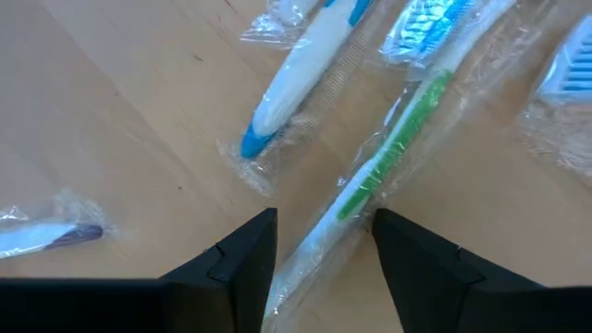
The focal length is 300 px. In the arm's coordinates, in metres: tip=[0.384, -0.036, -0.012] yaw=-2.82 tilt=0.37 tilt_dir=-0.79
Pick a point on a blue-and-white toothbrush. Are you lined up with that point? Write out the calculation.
Blue-and-white toothbrush: at (296, 83)
Where the gripper would land: (326, 221)
Gap right in the picture ~ -0.009 m
Gap up in the picture ~ 0.047 m
Picture right, in the arm's axes = (cos(yaw), sin(yaw)) = (cos(-2.82), sin(-2.82)) = (-0.949, -0.316)
Picture up, in the arm's axes = (-sin(yaw), cos(yaw)) = (0.316, -0.949)
Move = gap right * picture right + gap up * picture up = -0.009 * (-0.949, -0.316) + 0.047 * (0.316, -0.949) = (0.023, -0.042) m
Target = tip + move = (0.384, -0.036) + (0.023, -0.042) = (0.407, -0.078) m
Distance to move = sqrt(0.023**2 + (-0.042)**2) = 0.048 m
Lined up (within 0.02 m)? 0.048 >= 0.02, so no
